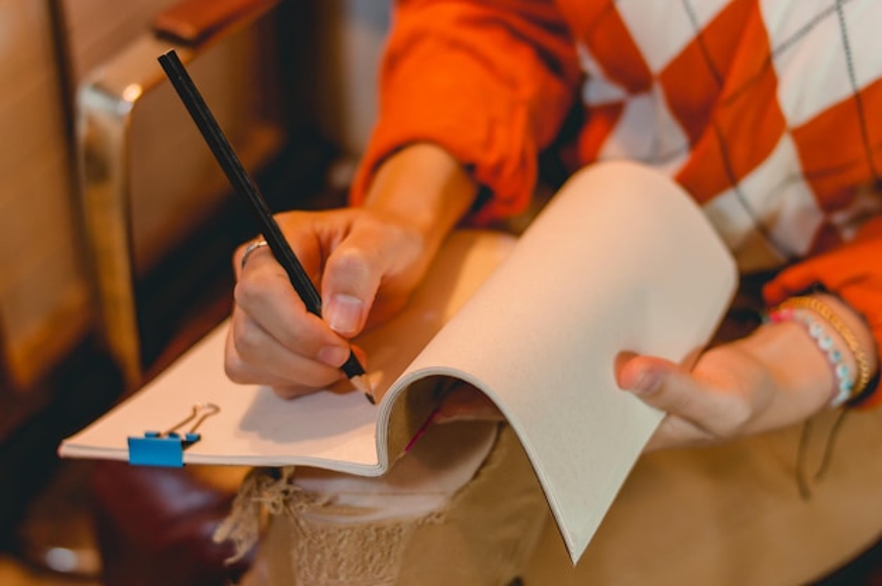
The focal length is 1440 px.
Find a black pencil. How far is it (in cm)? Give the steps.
Location: (252, 199)
Endpoints: (165, 52), (371, 402)
Apparent size = √((371 - 165)² + (402 - 52)²) = 406 px
Real size ≈ 16.1 cm
Distance from the camera = focal length × real size / apparent size = 1440 × 16.1 / 406 = 57.1 cm
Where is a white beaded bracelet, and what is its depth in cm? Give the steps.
Location: (824, 348)
Endpoints: (791, 307), (853, 395)
Apparent size = √((853 - 791)² + (395 - 307)²) = 108 px
Real size ≈ 5.1 cm
Distance from the camera = focal length × real size / apparent size = 1440 × 5.1 / 108 = 68.0 cm
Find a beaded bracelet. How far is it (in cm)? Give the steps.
Location: (827, 343)
Endpoints: (795, 297), (862, 390)
Apparent size = √((862 - 795)² + (390 - 297)²) = 115 px
Real size ≈ 5.5 cm
Distance from the camera = focal length × real size / apparent size = 1440 × 5.5 / 115 = 68.9 cm
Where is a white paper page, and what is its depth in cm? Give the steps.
Location: (300, 417)
Endpoints: (64, 455), (512, 244)
Apparent size = √((512 - 64)² + (455 - 244)²) = 495 px
Real size ≈ 22.3 cm
Distance from the camera = focal length × real size / apparent size = 1440 × 22.3 / 495 = 64.9 cm
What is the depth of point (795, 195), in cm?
74.1
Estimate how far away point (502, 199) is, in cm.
76.8
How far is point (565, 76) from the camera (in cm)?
83.5
